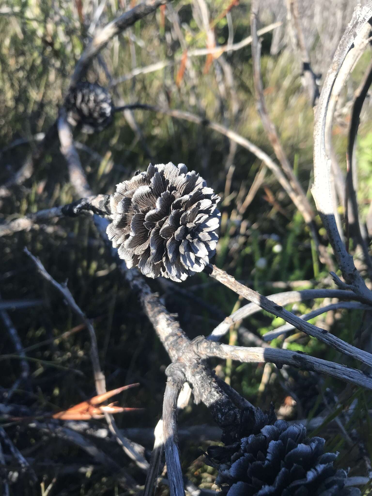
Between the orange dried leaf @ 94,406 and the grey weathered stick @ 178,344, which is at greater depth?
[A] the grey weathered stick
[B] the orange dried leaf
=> [B]
